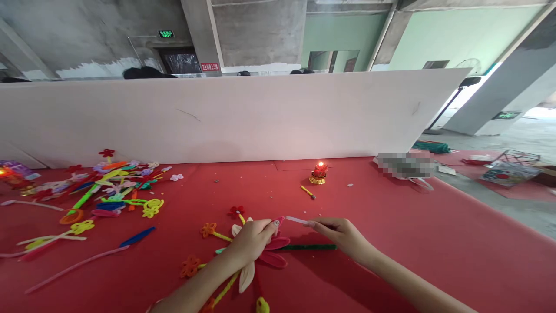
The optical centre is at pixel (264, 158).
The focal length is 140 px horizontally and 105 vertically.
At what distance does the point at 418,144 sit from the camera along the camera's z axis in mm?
2116

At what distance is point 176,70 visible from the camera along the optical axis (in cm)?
319.3

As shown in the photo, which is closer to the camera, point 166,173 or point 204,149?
point 166,173

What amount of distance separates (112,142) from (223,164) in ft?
1.761

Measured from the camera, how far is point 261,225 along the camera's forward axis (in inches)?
10.60

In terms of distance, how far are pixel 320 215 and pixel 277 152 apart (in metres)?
0.347

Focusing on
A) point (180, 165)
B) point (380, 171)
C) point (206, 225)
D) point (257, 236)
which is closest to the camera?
point (257, 236)

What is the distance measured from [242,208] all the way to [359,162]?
1.760 ft

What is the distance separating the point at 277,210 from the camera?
38.3 centimetres

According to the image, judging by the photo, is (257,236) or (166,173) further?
(166,173)

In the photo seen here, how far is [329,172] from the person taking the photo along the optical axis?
0.541 meters

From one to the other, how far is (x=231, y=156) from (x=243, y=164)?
0.075 metres

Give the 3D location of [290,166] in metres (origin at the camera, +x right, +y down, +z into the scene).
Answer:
(0.108, 0.044, 0.587)

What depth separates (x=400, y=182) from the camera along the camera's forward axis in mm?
478

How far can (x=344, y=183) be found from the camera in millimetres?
476

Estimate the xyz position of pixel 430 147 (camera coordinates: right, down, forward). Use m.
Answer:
(2.343, -0.197, 1.989)

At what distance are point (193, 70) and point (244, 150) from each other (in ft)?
12.747

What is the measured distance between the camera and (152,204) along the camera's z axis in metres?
0.412

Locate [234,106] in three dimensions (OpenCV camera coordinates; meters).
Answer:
(-0.123, -0.286, 0.581)

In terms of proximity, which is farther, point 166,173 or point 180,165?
point 180,165

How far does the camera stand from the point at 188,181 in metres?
0.517

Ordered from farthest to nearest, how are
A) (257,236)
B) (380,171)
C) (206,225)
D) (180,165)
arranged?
1. (180,165)
2. (380,171)
3. (206,225)
4. (257,236)

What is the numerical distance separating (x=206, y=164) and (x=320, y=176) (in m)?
0.467
